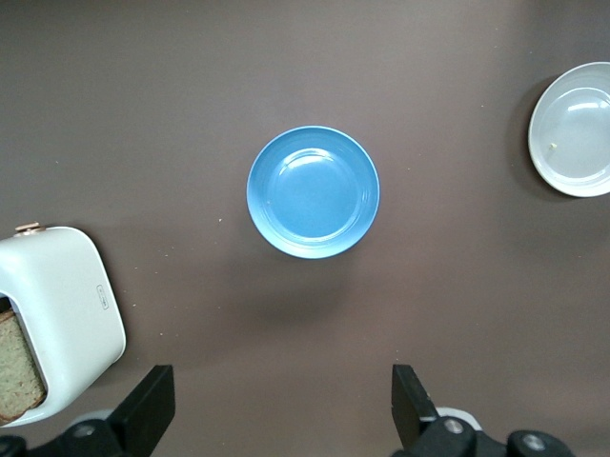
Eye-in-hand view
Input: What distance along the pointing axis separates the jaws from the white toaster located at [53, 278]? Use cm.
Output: 29.4 centimetres
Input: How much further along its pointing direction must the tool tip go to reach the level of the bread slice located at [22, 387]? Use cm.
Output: 24.4 centimetres
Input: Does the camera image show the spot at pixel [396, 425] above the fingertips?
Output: no
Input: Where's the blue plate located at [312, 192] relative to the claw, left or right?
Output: right
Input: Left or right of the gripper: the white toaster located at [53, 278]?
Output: left
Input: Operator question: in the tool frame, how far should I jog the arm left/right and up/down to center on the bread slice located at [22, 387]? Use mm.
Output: 318 millimetres left and 138 millimetres down
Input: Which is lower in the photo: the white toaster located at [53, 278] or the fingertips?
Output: the fingertips
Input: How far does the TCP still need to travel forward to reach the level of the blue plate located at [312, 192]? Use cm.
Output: 41.5 centimetres
